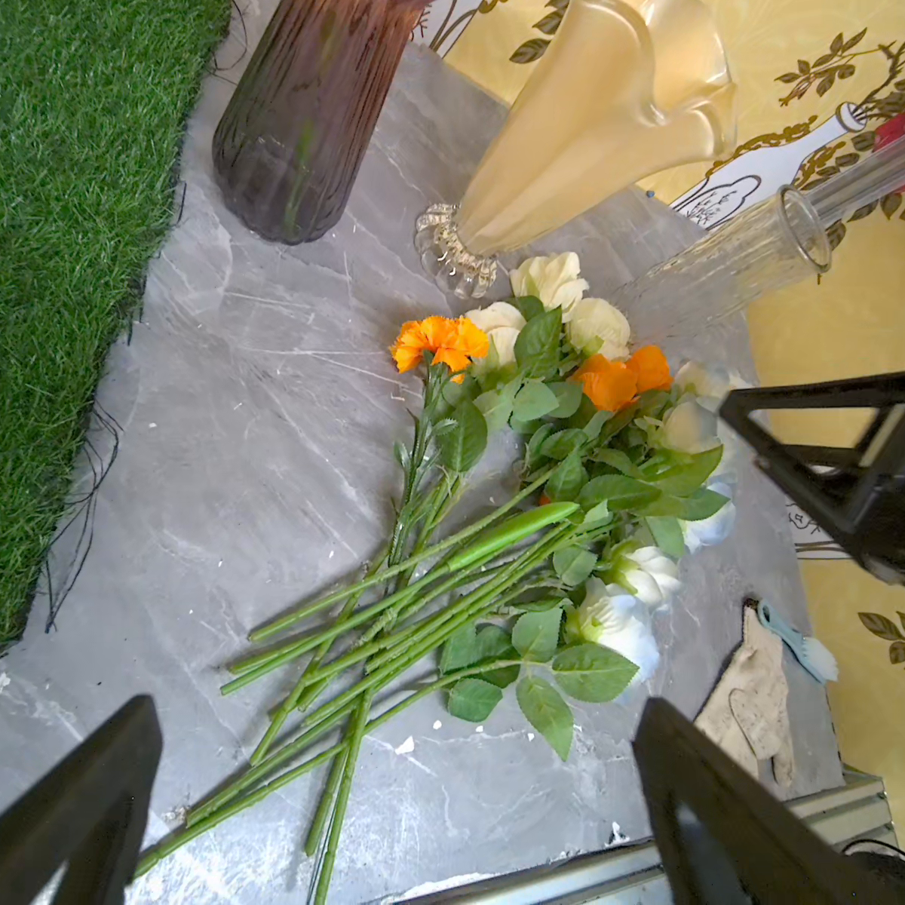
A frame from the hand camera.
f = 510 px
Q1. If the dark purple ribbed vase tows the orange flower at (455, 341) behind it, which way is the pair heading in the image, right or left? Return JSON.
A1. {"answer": "left"}

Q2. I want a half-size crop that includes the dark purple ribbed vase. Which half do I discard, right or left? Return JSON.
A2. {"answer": "right"}

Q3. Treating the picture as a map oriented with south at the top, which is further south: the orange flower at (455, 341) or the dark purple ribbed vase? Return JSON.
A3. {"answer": "the dark purple ribbed vase"}

